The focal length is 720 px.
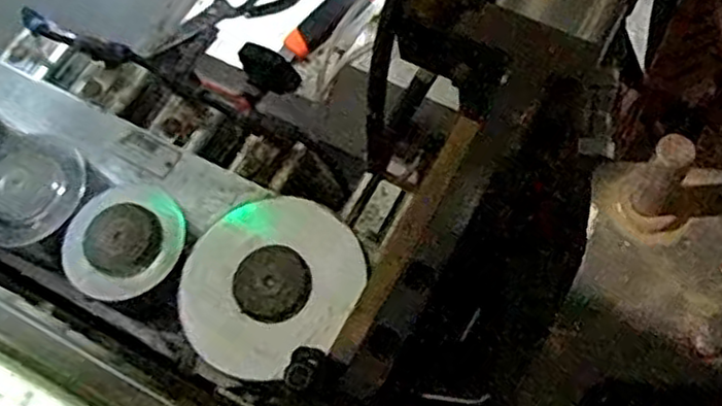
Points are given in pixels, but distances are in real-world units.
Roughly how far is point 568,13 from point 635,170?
13.4 centimetres

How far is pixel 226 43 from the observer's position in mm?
776

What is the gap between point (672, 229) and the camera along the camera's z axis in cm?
31.6

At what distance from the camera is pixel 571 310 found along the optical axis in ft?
1.04

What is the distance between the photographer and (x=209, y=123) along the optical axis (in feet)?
1.73

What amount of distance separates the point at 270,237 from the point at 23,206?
147 millimetres

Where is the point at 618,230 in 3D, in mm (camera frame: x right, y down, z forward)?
(119, 13, 322)

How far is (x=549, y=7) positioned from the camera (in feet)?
1.38

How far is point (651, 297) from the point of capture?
12.25 inches

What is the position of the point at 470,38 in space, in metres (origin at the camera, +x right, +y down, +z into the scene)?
(0.066, -0.099, 0.424)

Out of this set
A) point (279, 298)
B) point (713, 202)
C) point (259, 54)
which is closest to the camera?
point (713, 202)

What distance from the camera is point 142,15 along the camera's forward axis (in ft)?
2.51

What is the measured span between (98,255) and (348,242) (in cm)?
13.7

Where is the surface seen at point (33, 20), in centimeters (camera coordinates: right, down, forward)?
(-23.3, -13.2, 54.2)

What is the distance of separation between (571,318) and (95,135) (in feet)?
1.18

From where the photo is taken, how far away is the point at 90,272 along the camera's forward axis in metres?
0.41

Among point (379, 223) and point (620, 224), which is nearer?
point (620, 224)

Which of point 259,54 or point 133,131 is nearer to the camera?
point 133,131

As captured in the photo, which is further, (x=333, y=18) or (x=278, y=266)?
(x=333, y=18)

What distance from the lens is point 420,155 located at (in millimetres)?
538

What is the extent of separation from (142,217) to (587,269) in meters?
0.24

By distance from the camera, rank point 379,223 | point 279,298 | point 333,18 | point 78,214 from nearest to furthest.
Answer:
point 279,298 < point 78,214 < point 379,223 < point 333,18

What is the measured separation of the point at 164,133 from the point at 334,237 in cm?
20.0
